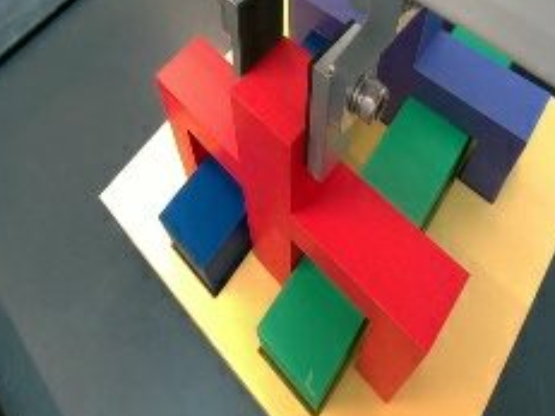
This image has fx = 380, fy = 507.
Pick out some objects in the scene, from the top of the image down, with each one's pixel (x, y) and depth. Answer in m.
- green block: [462, 34], 0.233 m
- blue block: [313, 42], 0.240 m
- purple block: [500, 109], 0.190 m
- green block: [414, 162], 0.201 m
- blue block: [205, 222], 0.197 m
- green block: [308, 330], 0.170 m

